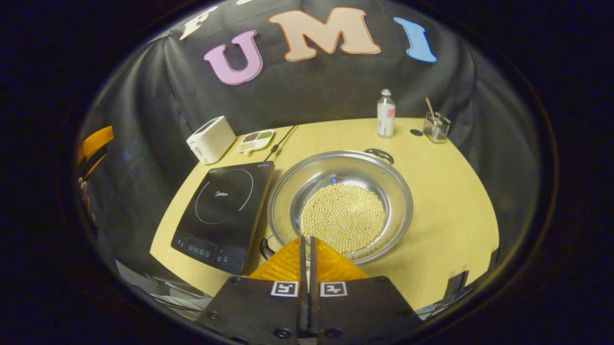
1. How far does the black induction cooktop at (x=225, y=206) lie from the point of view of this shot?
~34.1 centimeters
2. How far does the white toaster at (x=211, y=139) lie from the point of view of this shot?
~54.1 centimeters
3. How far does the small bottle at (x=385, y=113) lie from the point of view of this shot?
~41.5 centimeters
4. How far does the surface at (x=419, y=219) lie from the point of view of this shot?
~26.1 centimeters
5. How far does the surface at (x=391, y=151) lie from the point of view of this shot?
~43.6 centimeters
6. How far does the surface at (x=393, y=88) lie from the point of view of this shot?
~46.5 centimeters
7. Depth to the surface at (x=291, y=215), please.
~33.5 centimeters
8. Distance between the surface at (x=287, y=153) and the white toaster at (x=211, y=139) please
~34.1 centimeters
